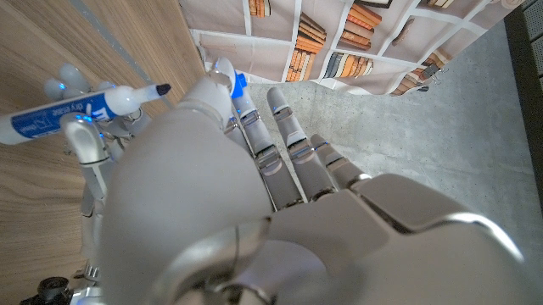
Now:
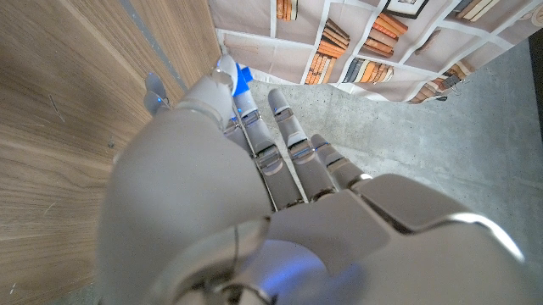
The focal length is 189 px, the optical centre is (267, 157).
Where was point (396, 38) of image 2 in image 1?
[372, 29]
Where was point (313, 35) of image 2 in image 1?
[289, 30]
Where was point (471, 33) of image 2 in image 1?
[444, 20]
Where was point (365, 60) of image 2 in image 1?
[344, 54]
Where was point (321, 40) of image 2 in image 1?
[298, 35]
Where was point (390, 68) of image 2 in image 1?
[370, 60]
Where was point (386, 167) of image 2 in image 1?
[373, 161]
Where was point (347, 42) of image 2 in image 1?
[324, 36]
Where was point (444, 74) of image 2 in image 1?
[423, 64]
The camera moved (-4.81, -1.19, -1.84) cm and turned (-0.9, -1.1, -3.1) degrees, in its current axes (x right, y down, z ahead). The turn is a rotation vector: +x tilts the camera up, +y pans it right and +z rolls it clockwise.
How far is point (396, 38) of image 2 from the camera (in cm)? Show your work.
Match in image 1: (372, 29)
Lens distortion: small, but non-square pixels can throw off triangulation
Depth ≈ 58.1 cm
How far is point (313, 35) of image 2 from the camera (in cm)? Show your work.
Match in image 1: (289, 30)
Lens distortion: small, but non-square pixels can throw off triangulation
Depth ≈ 63.3 cm
